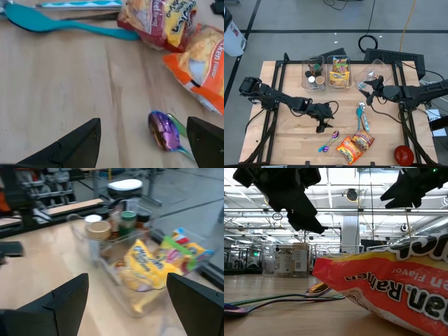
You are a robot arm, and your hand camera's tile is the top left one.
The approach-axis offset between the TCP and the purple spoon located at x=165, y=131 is 7.7 cm.
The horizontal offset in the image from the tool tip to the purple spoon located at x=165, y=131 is 3.3 cm right.
